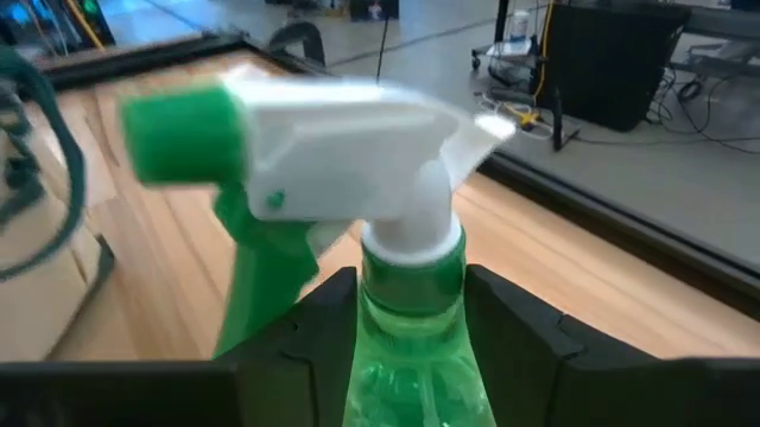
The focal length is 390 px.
[INFO] the spray bottle near (x=325, y=153) depth estimate: 8.0 cm
[INFO] Image up/down needed from the gripper axis for the spray bottle near (x=325, y=153): up
[INFO] required lateral move for the spray bottle near (x=325, y=153): left
